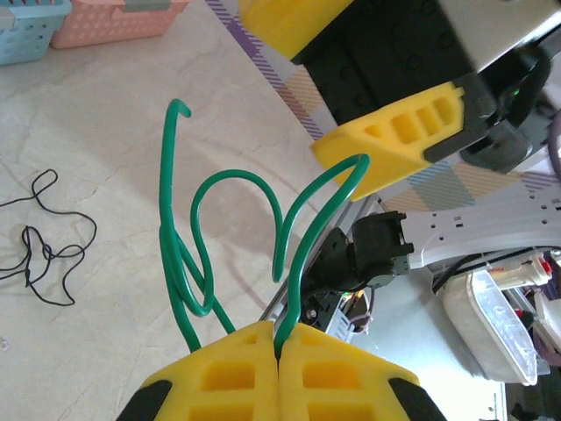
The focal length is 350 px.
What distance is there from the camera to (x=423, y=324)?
678mm

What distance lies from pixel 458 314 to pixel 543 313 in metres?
0.629

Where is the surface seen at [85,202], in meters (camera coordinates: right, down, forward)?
(-0.195, -0.010, 0.350)

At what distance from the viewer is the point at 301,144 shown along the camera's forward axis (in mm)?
673

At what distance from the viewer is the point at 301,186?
60.9 centimetres

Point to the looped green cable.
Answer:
[164,175]

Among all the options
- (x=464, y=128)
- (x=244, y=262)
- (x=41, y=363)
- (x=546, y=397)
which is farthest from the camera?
(x=546, y=397)

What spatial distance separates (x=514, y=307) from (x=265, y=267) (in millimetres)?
1027

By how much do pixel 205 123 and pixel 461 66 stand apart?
423 millimetres

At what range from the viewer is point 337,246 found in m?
0.586

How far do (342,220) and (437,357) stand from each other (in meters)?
0.326

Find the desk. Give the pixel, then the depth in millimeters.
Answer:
(105, 132), 400 millimeters

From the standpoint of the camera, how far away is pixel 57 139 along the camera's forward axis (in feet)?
1.177

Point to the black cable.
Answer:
[35,250]

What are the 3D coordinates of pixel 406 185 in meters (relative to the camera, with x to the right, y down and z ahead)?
(0.286, -0.057, 0.752)

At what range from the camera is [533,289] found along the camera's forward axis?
46.49 inches

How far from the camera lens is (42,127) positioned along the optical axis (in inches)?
13.93

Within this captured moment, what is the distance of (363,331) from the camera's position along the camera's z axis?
55.0 cm

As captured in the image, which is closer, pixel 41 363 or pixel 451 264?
pixel 41 363

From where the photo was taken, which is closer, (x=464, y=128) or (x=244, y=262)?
(x=464, y=128)
